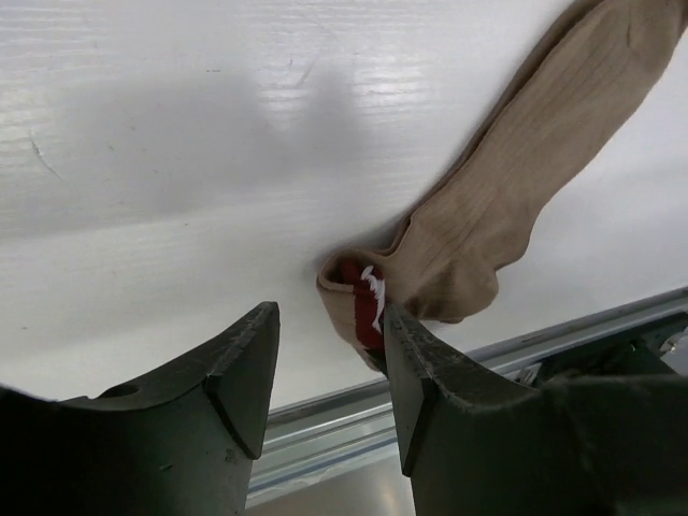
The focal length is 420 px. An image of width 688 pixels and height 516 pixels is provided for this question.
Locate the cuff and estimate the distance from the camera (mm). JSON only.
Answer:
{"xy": [356, 294], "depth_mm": 203}

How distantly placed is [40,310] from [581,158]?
27.6 centimetres

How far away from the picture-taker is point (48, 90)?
13.1cm

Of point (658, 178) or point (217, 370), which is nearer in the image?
point (217, 370)

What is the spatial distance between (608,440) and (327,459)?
35.8 centimetres

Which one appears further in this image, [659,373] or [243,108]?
[659,373]

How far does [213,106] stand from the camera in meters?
0.15

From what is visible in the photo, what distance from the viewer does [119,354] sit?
0.20 m

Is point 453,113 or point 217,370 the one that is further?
point 453,113

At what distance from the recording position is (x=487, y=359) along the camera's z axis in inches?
13.83

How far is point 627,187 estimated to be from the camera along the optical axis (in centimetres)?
27.4

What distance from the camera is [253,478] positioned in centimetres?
32.6

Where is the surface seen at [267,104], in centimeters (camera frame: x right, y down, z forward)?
(-3.0, -6.0, 15.8)

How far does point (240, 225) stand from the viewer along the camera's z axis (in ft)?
0.61

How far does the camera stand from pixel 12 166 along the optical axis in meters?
0.14

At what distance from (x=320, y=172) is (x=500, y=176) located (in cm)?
9.9

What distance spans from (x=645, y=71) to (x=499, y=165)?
0.09 metres

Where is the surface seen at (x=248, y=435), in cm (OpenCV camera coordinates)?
(-2.6, 4.5, 10.9)
